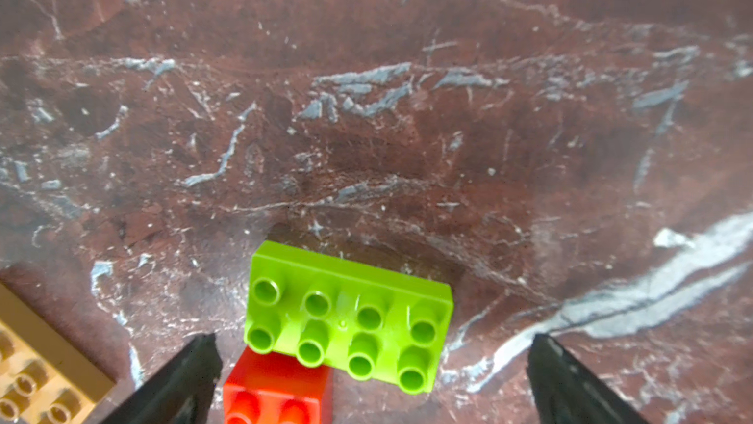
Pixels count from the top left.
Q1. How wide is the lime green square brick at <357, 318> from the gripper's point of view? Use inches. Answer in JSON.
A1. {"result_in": 1.2}

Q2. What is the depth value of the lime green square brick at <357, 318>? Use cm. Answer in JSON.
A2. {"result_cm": 9.7}

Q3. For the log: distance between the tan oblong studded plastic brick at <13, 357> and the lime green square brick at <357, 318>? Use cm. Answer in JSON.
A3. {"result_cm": 13.9}

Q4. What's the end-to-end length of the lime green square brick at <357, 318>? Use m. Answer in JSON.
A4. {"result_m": 0.059}

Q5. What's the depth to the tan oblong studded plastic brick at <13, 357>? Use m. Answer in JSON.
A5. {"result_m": 0.127}

